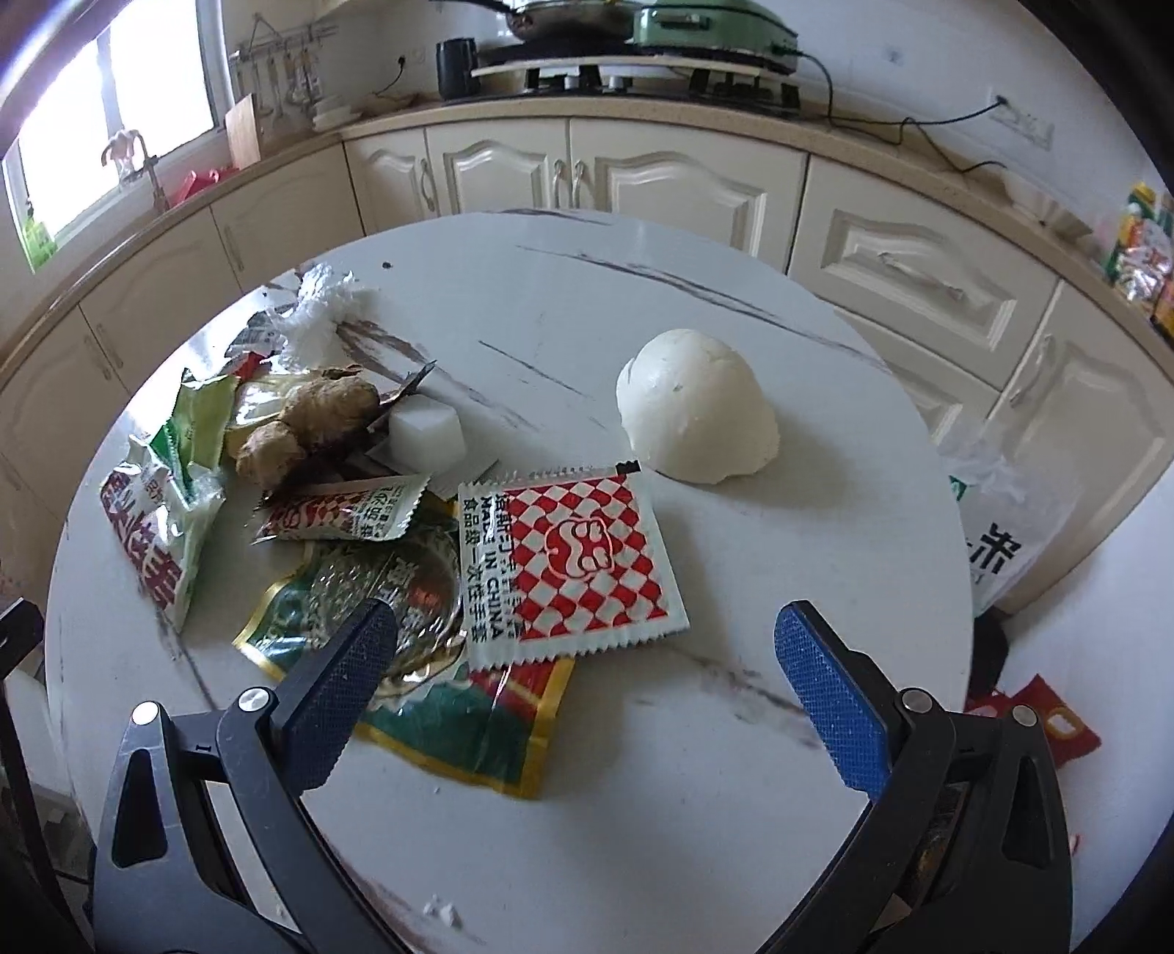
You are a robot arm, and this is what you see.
Suppose this picture is shown in an ordinary, unmirrored preview. Does the white bun appear on the left or right side of the green foil wrapper? -> Right
Once the image is turned upside down by a half-turn rotation, is the green foil wrapper on the left or right of the white bun? -> Right
